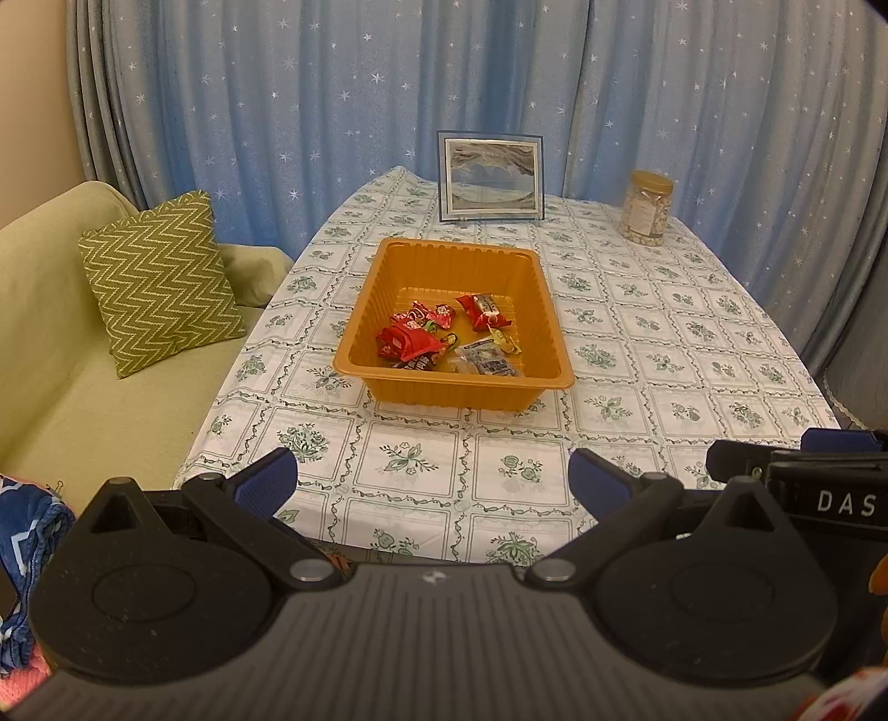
Prompt: If the yellow lid were slid sideways to the nearer side edge of the photo, which edge would it reach, left or right?
Response: right

Prompt: Scanning this image left to right, as in English, would you reach the yellow lid after or before the centre?
Response: after

